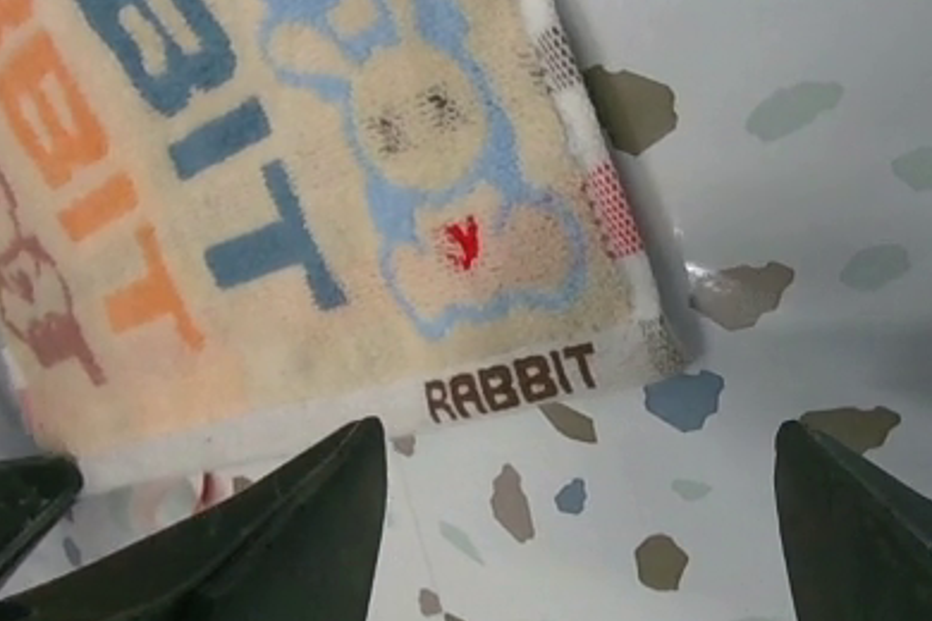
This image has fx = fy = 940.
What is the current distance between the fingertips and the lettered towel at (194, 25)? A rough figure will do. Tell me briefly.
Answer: It measures 5 inches.
